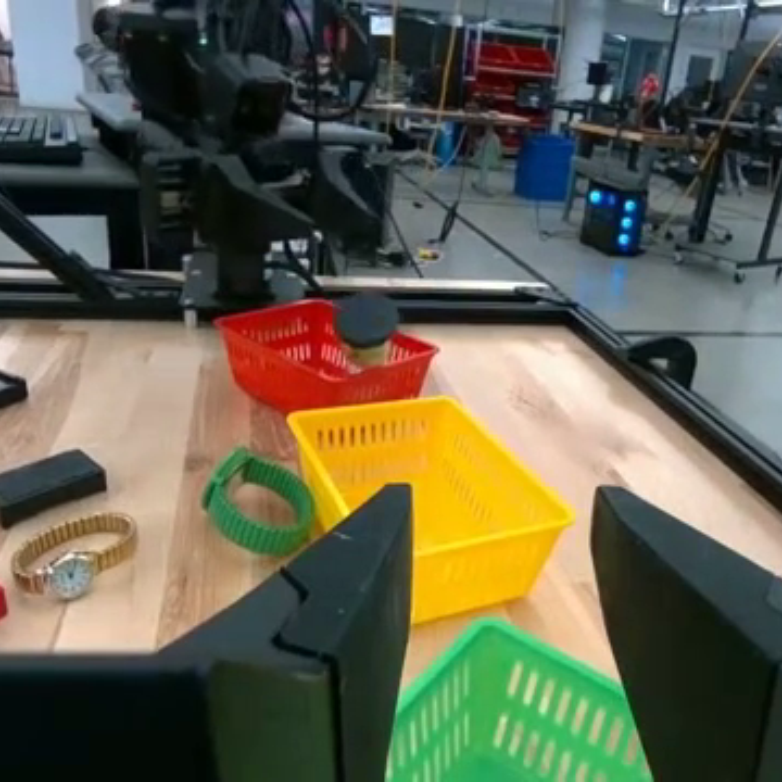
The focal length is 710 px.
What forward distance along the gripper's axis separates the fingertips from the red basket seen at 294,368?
About 37.7 cm.

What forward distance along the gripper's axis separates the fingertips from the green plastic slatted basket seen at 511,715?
About 12.2 cm.

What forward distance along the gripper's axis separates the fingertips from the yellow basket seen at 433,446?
About 33.5 cm.

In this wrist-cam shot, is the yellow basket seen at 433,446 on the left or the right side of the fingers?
Left.

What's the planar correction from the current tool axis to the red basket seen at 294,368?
Left by 11.3 cm and down by 10.0 cm.

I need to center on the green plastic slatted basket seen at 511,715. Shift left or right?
Right.

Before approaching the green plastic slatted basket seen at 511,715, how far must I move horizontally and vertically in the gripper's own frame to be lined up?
Right by 1.8 cm and down by 16.2 cm.

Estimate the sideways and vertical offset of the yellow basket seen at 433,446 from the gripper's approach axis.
Left by 1.5 cm and down by 14.1 cm.

